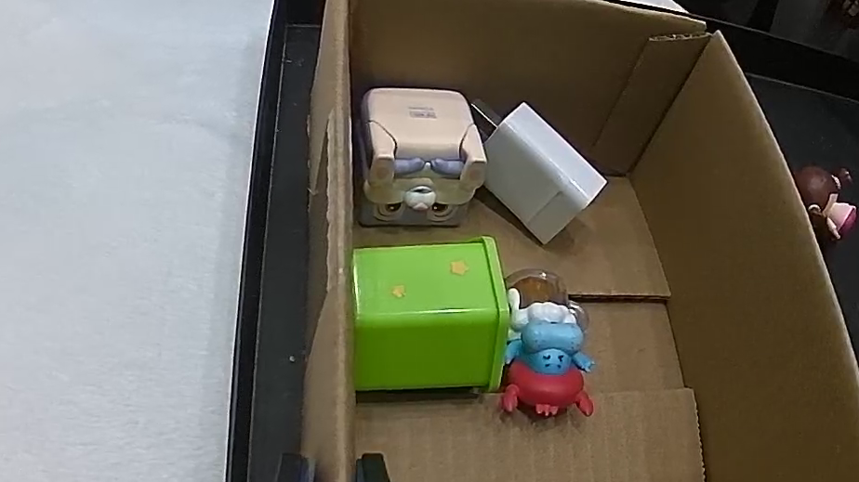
<question>I need the doll at the green cube seen at (421,323). Do I move it left or right in the picture?</question>
<answer>Left.</answer>
<question>Across the image, toward the blue-and-red crab toy, which way does the doll need to go? Left or right?</question>
<answer>Left.</answer>
<question>Direction in the image for moving the green cube seen at (421,323) to the doll? Answer up or down.</question>
<answer>Up.</answer>
<question>To get to the cardboard box seen at (760,281) in this view, which way must the white charger slide, left or right?</question>
<answer>Right.</answer>
